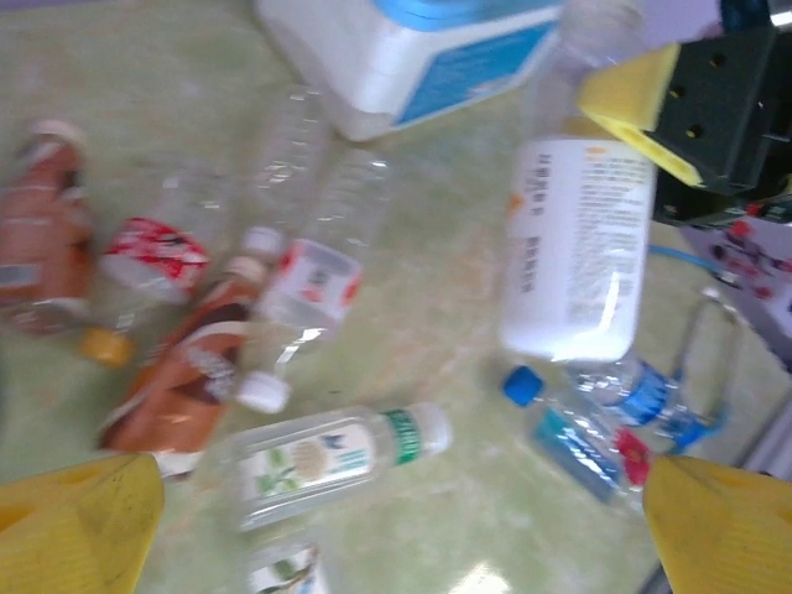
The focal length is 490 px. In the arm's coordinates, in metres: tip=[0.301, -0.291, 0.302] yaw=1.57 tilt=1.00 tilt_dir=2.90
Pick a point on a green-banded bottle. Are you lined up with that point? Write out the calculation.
Green-banded bottle: pixel (328, 460)
Where the gripper would land if lowered straight down: (271, 501)
Offset right in the image ≈ 0.032 m
Offset up in the image ≈ 0.025 m
Image right, in the arm's axes = (cos(yaw), sin(yaw)) = (cos(1.57), sin(1.57)) = (0.001, 1.000)
Image up, in the arm's axes = (-sin(yaw), cos(yaw)) = (-1.000, 0.001)
Move = offset right × image right + offset up × image up = 0.032 × (0.001, 1.000) + 0.025 × (-1.000, 0.001) = (-0.025, 0.032) m
Target = tip + move = (0.301, -0.291) + (-0.025, 0.032) = (0.276, -0.259) m
Length of the move = √((-0.025)² + 0.032²) = 0.041 m
Lined up (within 0.02 m)? 0.041 ≥ 0.02, so no
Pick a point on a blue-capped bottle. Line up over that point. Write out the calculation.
Blue-capped bottle: pixel (587, 433)
Where the gripper would land if lowered straight down: (271, 501)
Offset right in the image ≈ 0.262 m
Offset up in the image ≈ 0.062 m
Image right, in the arm's axes = (cos(yaw), sin(yaw)) = (cos(1.57), sin(1.57)) = (0.001, 1.000)
Image up, in the arm's axes = (-sin(yaw), cos(yaw)) = (-1.000, 0.001)
Move = offset right × image right + offset up × image up = 0.262 × (0.001, 1.000) + 0.062 × (-1.000, 0.001) = (-0.062, 0.262) m
Target = tip + move = (0.301, -0.291) + (-0.062, 0.262) = (0.239, -0.029) m
Length of the move = √((-0.062)² + 0.262²) = 0.269 m
Already lined up (within 0.02 m)? 0.269 ≥ 0.02, so no
